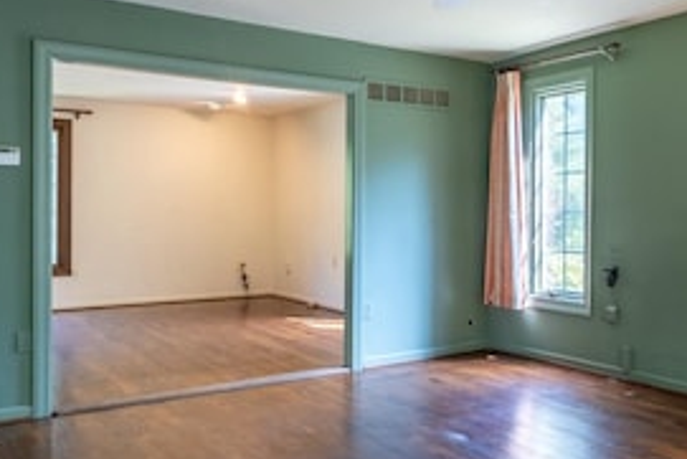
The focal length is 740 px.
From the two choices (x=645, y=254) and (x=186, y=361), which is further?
(x=186, y=361)

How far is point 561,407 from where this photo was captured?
4.46 m

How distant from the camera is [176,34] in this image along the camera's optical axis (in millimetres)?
5133

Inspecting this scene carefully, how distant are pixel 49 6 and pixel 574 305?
3991mm

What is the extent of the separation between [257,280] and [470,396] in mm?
6006

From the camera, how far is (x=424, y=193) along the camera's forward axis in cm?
604

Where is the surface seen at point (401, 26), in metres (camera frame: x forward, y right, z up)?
(5.23, 0.44, 1.43)

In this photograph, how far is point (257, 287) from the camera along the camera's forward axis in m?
10.5

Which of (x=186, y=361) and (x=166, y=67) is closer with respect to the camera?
(x=166, y=67)

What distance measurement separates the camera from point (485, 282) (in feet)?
20.5

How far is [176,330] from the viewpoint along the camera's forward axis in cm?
782

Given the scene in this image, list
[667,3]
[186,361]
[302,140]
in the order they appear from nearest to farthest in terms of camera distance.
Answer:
[667,3], [186,361], [302,140]

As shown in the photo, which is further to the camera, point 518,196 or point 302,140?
point 302,140

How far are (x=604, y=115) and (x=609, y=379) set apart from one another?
6.31 ft

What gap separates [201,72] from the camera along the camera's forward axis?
5196 millimetres

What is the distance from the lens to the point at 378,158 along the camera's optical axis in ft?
19.1

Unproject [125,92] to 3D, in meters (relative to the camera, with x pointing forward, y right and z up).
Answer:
(8.96, -2.30, 1.53)

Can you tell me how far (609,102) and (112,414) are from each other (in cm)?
383

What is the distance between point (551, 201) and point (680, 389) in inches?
73.4

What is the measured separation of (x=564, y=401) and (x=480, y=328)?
1.81m

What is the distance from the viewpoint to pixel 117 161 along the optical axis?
976 cm

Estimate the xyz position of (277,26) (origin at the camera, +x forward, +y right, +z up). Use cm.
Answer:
(541, -41, 143)

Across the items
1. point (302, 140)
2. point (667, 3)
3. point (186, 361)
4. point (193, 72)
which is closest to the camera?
point (667, 3)
